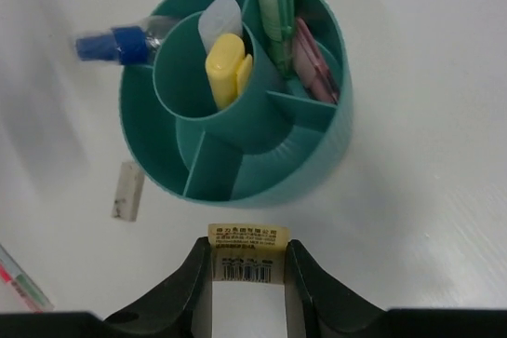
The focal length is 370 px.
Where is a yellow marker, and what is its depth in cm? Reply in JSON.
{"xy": [227, 54], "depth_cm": 17.2}
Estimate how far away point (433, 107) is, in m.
0.271
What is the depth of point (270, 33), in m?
0.238
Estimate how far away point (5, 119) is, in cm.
41.2
